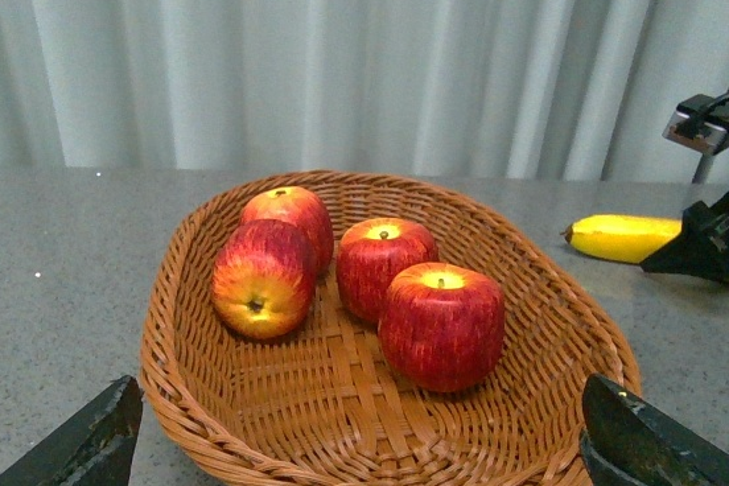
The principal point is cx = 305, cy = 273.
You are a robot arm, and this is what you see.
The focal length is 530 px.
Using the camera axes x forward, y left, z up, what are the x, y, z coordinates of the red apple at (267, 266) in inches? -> [12.2, 0.9, 0.2]
